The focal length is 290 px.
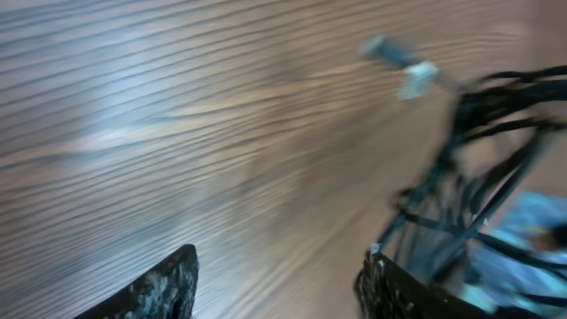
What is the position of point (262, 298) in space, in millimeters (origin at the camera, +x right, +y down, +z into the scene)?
(-21, 135, 280)

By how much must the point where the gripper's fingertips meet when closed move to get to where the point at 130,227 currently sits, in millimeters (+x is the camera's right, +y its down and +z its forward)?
(-108, 14, 108)

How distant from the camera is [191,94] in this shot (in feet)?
0.716

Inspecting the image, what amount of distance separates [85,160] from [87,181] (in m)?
0.013

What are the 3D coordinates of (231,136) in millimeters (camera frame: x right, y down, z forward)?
(-44, -19, 242)

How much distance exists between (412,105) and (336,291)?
0.266 m

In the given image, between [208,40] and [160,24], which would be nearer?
[160,24]

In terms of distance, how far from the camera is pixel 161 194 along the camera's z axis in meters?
0.213

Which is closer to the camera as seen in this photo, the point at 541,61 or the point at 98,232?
the point at 98,232

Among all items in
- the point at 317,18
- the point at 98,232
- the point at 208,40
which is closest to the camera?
the point at 98,232

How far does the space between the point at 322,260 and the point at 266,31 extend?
244 millimetres

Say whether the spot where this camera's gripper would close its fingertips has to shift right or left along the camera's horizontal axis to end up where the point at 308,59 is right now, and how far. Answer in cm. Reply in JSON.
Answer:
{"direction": "right", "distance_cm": 2.5}

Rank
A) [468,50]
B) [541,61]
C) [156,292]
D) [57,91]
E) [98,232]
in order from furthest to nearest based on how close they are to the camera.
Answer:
[541,61], [468,50], [98,232], [57,91], [156,292]

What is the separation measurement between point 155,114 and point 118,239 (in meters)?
0.091

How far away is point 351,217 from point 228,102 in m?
0.205

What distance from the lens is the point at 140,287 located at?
2.53 inches

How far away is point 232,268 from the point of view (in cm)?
25.7

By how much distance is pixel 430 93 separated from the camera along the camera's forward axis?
0.423 metres

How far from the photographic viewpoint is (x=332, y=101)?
0.306 meters

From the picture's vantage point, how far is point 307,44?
279 millimetres

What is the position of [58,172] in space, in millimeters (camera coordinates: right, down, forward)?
(-139, 8, 176)

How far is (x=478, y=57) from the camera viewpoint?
0.510 m

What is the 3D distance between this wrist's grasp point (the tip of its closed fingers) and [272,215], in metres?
0.183

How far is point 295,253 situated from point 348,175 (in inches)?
4.26

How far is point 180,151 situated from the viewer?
0.218 metres

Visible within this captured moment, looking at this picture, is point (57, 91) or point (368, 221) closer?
point (57, 91)

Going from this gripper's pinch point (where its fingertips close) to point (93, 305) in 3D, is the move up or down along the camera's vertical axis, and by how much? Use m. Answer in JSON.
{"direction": "down", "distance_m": 0.066}
